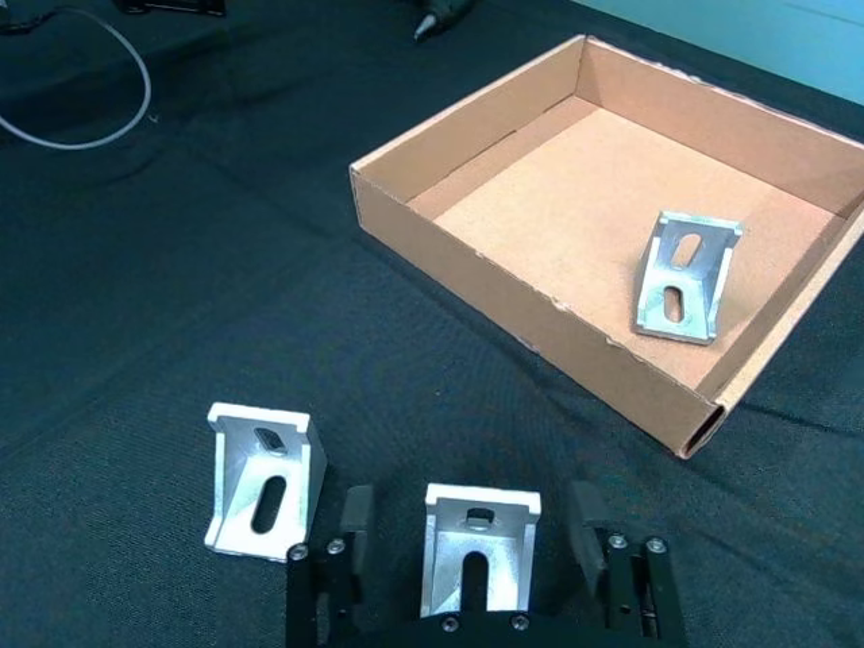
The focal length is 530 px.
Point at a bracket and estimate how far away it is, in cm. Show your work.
Pixel: (267, 448)
Endpoints: (215, 477), (319, 491)
Apparent size = √((319 − 215)² + (491 − 477)²) = 105 px
True size ≈ 3.7 cm
Depth = focal length × true size ÷ apparent size = 530 × 3.7 ÷ 105 = 18.7 cm
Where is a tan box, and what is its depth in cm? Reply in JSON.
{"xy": [527, 196], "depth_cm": 30.9}
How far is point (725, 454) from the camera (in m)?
0.214
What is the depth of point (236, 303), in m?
0.264
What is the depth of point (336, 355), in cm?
24.4
